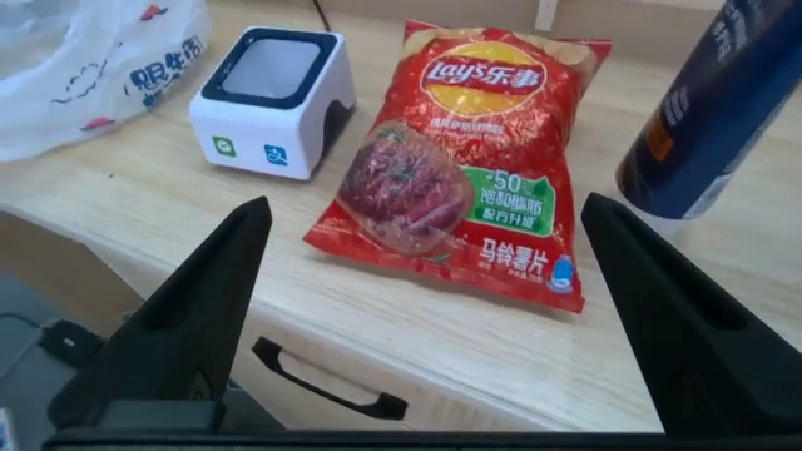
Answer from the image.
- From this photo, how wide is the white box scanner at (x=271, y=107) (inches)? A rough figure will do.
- Roughly 5 in
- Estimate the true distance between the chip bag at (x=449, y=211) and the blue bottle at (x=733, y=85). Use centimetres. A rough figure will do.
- Roughly 14 cm
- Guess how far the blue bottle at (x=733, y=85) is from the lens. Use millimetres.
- Roughly 183 mm
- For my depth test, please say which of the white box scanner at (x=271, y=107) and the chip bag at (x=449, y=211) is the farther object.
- The white box scanner
